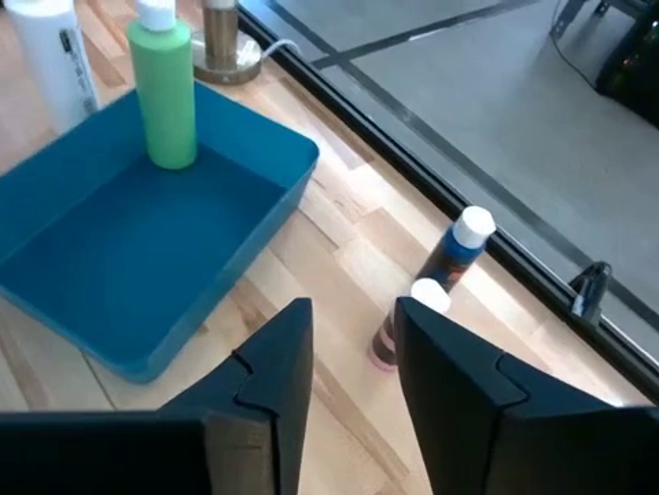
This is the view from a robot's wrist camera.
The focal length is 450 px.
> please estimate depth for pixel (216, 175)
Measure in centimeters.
Roughly 45.6cm
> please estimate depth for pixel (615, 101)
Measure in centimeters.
Roughly 235.5cm
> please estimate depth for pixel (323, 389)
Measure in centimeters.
Roughly 35.3cm
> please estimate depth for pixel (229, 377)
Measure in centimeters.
Roughly 6.7cm
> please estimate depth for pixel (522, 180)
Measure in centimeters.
Roughly 188.5cm
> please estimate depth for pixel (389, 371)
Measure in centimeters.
Roughly 37.1cm
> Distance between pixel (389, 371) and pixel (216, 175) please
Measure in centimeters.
Roughly 25.6cm
